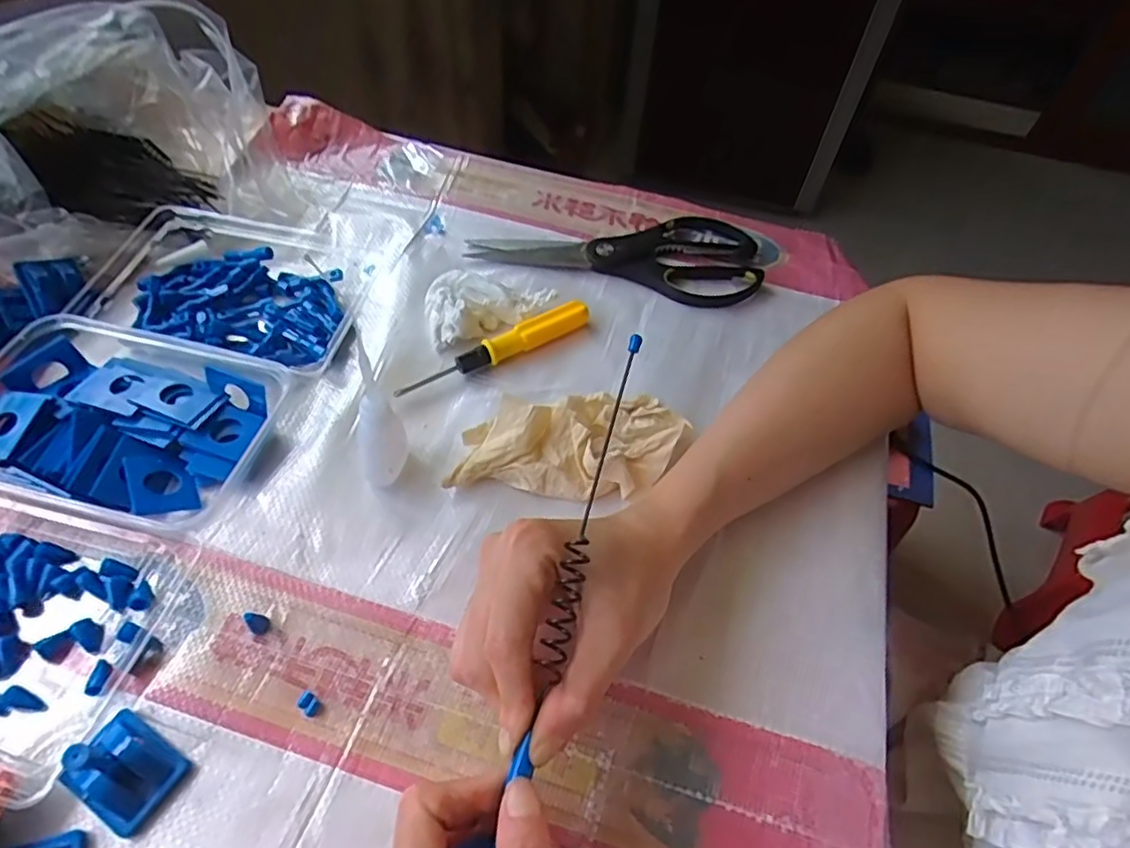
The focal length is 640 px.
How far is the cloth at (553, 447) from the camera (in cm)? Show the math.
Edges: (462, 439), (693, 439)
Actual size parallel to the image plane ≈ 13.7 cm
Apparent size = 693 - 462 = 231 px
Distance from the camera = focal length × actual size / apparent size = 640 × 13.7 / 231 = 38.0 cm
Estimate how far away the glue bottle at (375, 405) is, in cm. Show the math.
Edges: (355, 325), (377, 488)
Actual size parallel to the image plane ≈ 8.7 cm
Apparent size = √((377 - 355)² + (488 - 325)²) = 164 px
Distance from the camera = focal length × actual size / apparent size = 640 × 8.7 / 164 = 34.0 cm
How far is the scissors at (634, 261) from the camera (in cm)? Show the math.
Edges: (474, 240), (745, 300)
Actual size parallel to the image plane ≈ 21.7 cm
Apparent size = √((745 - 474)² + (300 - 240)²) = 278 px
Distance from the camera = focal length × actual size / apparent size = 640 × 21.7 / 278 = 50.0 cm
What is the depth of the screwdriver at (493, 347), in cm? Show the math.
Edges: (394, 395), (588, 309)
Actual size parallel to the image plane ≈ 14.1 cm
Apparent size = √((588 - 394)² + (395 - 309)²) = 212 px
Distance from the camera = focal length × actual size / apparent size = 640 × 14.1 / 212 = 42.6 cm
